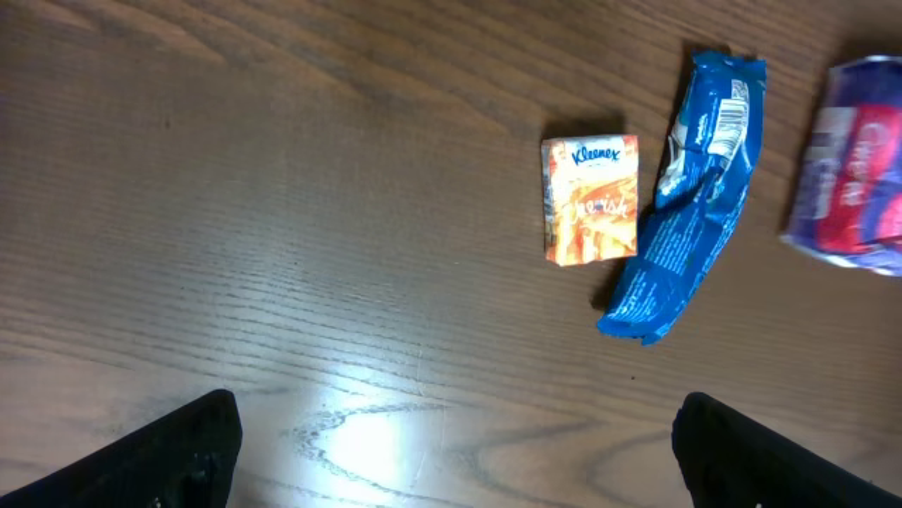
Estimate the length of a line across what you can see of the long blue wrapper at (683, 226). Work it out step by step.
Real size ≈ 18.8 cm
Edges: (642, 342), (744, 59)
Apparent size = √((744 − 642)² + (342 − 59)²) = 301 px
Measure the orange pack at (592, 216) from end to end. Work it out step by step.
Real size ≈ 7.2 cm
Edges: (589, 137), (594, 260)
Apparent size = √((594 − 589)² + (260 − 137)²) = 123 px
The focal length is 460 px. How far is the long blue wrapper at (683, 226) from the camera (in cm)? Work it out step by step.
Depth = focal length × real size / apparent size = 460 × 18.8 / 301 = 28.7 cm
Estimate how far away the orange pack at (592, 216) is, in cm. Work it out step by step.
Depth = focal length × real size / apparent size = 460 × 7.2 / 123 = 26.9 cm
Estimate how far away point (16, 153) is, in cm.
23.3
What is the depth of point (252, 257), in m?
0.266
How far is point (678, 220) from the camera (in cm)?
28.2
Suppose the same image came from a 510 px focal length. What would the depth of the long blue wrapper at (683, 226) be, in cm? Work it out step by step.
Depth = focal length × real size / apparent size = 510 × 18.8 / 301 = 31.9 cm
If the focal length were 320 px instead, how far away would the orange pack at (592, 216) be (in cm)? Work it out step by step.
Depth = focal length × real size / apparent size = 320 × 7.2 / 123 = 18.7 cm
